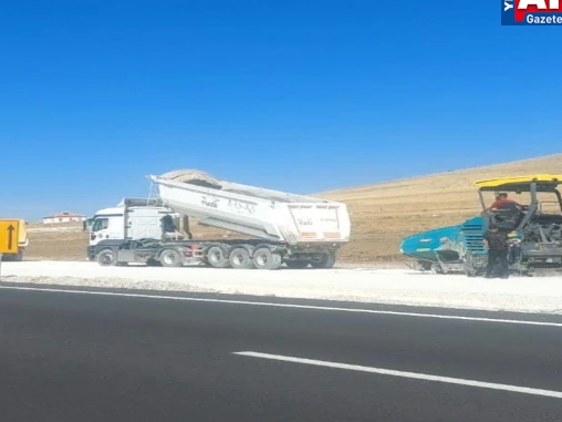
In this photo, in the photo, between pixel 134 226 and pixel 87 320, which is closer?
pixel 87 320

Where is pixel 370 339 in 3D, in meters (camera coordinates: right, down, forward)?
(1.08, 1.56, 10.94)

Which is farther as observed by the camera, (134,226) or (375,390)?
(134,226)

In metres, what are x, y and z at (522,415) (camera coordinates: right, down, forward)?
(1.80, 1.52, 6.66)

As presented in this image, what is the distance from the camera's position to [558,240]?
21.8 m

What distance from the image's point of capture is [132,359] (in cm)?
974

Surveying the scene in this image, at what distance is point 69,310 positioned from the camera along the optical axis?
1520 centimetres

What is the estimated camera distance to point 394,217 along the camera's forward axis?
5195cm

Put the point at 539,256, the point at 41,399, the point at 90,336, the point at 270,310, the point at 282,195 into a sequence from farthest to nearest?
the point at 282,195 → the point at 539,256 → the point at 270,310 → the point at 90,336 → the point at 41,399

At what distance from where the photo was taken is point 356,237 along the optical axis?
4664 centimetres

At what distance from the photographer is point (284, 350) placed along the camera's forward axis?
10120 millimetres

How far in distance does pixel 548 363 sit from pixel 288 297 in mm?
9249

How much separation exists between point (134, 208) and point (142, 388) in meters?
27.7

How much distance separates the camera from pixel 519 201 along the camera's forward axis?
23.2 m

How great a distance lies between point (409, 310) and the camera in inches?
570

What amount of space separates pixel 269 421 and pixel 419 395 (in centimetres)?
145

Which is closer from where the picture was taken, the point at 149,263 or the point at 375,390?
the point at 375,390

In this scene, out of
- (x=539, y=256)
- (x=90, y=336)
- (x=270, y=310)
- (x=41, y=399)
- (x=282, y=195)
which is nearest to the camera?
(x=41, y=399)

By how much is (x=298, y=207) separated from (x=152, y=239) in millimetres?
6974

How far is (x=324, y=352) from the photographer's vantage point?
992 centimetres

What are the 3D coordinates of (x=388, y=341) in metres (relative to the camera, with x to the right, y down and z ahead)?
(1.28, 1.55, 10.71)

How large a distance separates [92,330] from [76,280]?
443 inches

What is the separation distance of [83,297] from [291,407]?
11.7 metres
